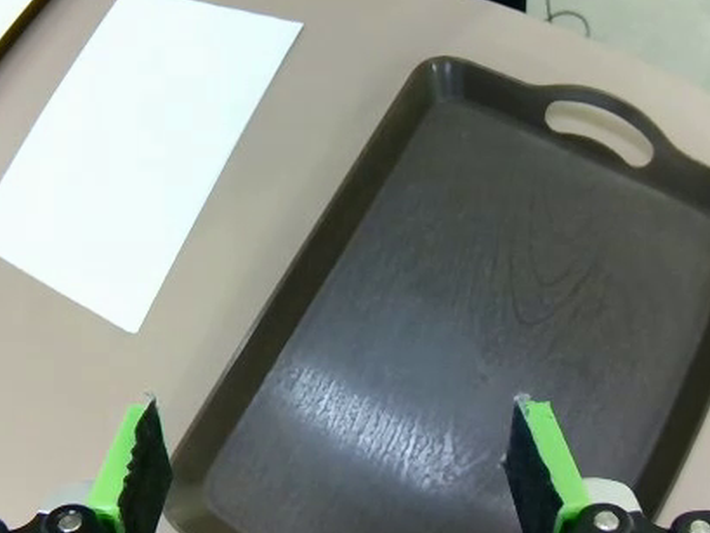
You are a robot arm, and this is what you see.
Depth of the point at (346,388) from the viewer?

16.2 inches

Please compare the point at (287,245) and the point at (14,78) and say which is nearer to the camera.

the point at (287,245)

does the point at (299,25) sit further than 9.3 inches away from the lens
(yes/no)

yes

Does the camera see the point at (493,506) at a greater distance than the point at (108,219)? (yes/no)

no

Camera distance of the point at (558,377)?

15.4 inches

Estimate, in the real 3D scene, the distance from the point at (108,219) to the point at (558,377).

14.4 inches

